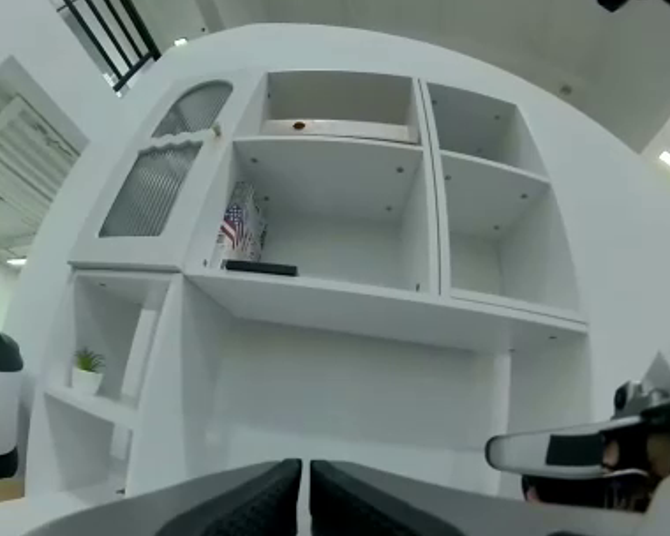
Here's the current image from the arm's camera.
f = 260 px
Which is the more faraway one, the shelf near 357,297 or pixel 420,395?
Pixel 420,395
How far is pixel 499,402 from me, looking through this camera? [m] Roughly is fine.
0.55 meters
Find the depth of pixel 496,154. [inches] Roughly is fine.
31 inches
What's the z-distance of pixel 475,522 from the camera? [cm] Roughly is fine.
4 centimeters
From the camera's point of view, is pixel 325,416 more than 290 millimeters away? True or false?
True
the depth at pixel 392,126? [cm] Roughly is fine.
55 centimeters
